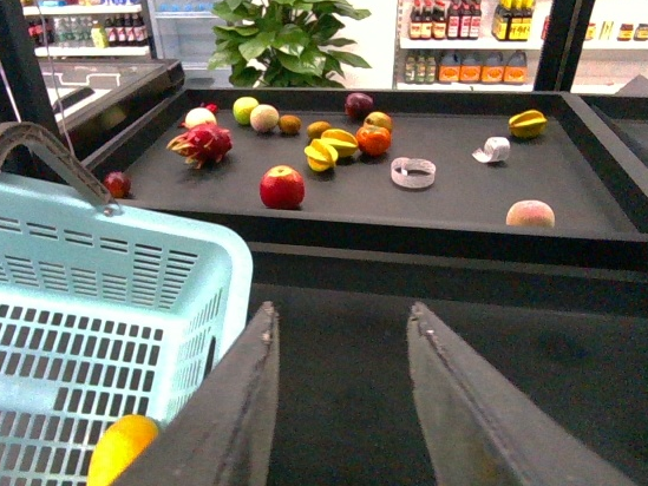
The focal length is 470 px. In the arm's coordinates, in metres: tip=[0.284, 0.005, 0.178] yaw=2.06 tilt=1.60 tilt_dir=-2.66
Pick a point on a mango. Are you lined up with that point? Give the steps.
Mango: at (123, 446)
Going straight down, the gripper lands: below the picture
Error right in the picture ≈ -0.181 m
Error up in the picture ≈ 0.195 m
Picture right, in the arm's axes = (cos(yaw), sin(yaw)) = (cos(2.06), sin(2.06)) = (-0.470, 0.883)
Picture up, in the arm's axes = (-sin(yaw), cos(yaw)) = (-0.883, -0.470)
Move = error right · picture right + error up · picture up = -0.181 · (-0.470, 0.883) + 0.195 · (-0.883, -0.470) = (-0.087, -0.251) m
Target = tip + move = (0.284, 0.005) + (-0.087, -0.251) = (0.197, -0.246) m
Length of the move = √((-0.087)² + (-0.251)²) = 0.266 m
Lined up (within 0.02 m)? 0.266 ≥ 0.02, so no
